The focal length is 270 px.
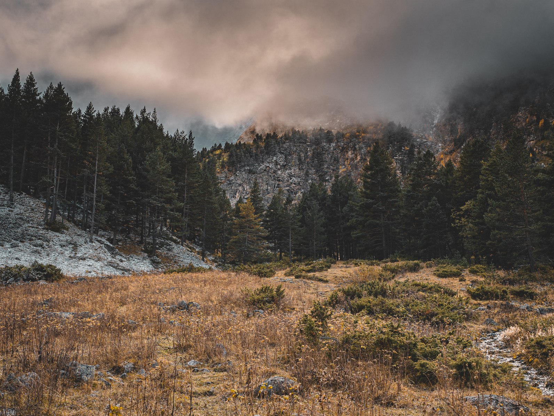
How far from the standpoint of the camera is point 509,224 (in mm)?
20672

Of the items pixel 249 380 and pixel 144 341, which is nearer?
pixel 249 380

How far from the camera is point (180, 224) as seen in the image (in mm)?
42388

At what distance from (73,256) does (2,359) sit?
28.3 meters

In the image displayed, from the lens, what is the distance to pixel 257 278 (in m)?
22.9

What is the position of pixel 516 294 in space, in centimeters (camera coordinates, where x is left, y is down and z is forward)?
(-1206, 437, 1300)

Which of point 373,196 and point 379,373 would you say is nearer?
point 379,373

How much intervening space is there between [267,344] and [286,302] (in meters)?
5.80

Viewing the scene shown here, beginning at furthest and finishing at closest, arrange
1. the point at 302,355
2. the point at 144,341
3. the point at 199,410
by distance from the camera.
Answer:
the point at 144,341, the point at 302,355, the point at 199,410

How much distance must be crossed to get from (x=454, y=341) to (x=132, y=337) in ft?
26.1

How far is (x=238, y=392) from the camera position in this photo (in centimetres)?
447

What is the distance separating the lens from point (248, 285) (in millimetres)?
18484

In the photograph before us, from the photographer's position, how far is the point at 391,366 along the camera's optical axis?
5.52 metres

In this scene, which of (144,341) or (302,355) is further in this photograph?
(144,341)

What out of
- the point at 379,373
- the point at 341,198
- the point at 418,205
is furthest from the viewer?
the point at 341,198

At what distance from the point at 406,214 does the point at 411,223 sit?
1.42 m

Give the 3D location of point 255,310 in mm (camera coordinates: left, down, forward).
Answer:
(778, 3863, 10415)

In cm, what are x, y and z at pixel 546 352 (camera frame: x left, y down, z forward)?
(-605, 323, 573)

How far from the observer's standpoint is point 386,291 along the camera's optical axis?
1384cm

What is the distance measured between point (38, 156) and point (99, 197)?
31.9ft

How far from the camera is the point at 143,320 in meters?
8.73

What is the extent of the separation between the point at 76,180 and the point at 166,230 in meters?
15.1

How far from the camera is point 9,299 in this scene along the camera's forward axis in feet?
38.5
